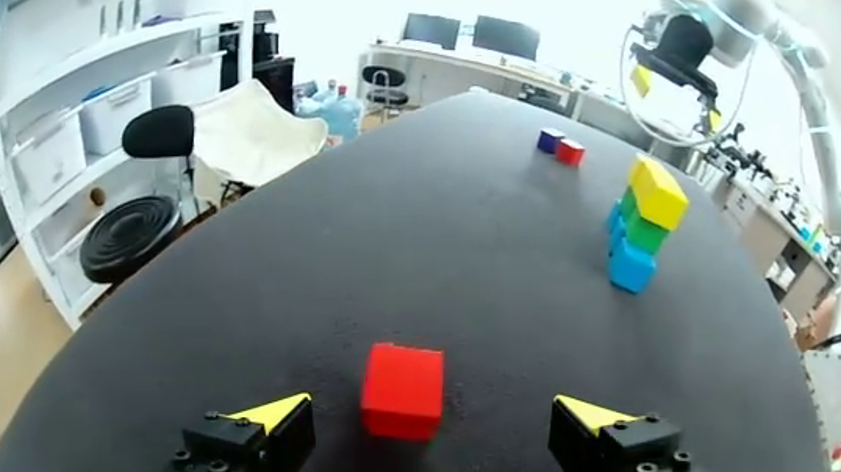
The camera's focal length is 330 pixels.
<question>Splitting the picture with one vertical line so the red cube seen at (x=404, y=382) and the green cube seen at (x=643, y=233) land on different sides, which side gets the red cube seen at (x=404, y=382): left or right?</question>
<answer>Left</answer>
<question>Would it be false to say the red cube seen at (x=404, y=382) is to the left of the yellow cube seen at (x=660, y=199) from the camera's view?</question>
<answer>No</answer>
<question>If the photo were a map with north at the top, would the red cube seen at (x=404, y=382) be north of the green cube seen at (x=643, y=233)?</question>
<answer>No</answer>
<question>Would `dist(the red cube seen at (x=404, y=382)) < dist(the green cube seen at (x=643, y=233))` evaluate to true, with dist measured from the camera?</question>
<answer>Yes</answer>
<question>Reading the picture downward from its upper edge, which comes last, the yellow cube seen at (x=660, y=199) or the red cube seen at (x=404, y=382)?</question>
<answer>The red cube</answer>
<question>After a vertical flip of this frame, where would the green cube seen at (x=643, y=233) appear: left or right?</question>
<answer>Right</answer>
